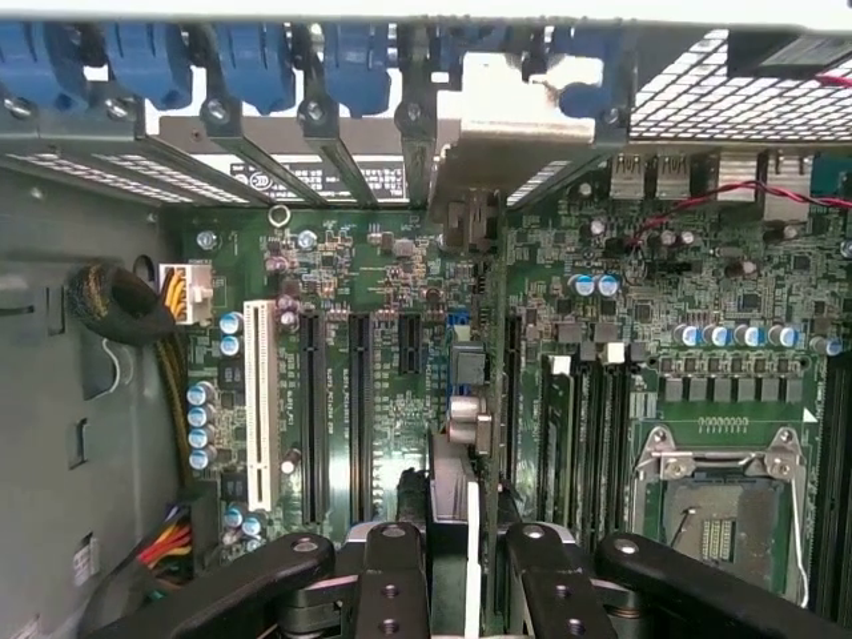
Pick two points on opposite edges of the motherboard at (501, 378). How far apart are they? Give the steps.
Real size: about 27.5 cm
Opposite edges: (189, 356), (825, 402)
Size in pixels = sqrt((825 - 189)^2 + (402 - 356)^2) = 638 px
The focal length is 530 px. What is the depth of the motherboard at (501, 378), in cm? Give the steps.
Distance = focal length * real size / size in pixels = 530 * 27.5 / 638 = 22.8 cm
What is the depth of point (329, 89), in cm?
9.8
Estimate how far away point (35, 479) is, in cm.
14.7
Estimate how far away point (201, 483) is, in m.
0.222
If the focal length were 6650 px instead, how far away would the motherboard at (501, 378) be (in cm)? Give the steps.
Distance = focal length * real size / size in pixels = 6650 * 27.5 / 638 = 286.6 cm
